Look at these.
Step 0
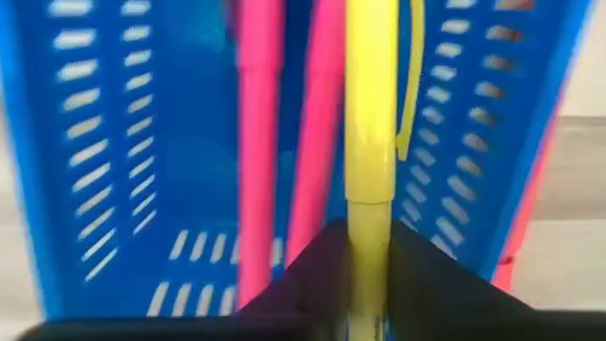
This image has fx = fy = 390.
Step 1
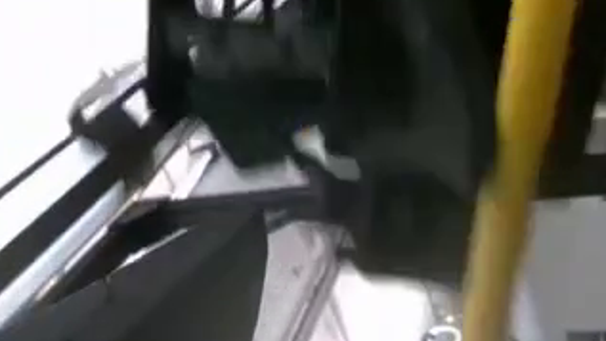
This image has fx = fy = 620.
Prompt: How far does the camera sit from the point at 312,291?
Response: It's roughly 3.51m from the lens.

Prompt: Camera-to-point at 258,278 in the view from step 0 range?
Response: It's 0.12m away.

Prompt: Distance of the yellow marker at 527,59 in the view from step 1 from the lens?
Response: 0.10m.

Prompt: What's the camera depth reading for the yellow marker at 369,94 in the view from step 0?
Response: It's roughly 0.08m from the lens.

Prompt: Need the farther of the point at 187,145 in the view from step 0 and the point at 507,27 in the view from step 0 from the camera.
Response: The point at 187,145 in the view from step 0 is further.

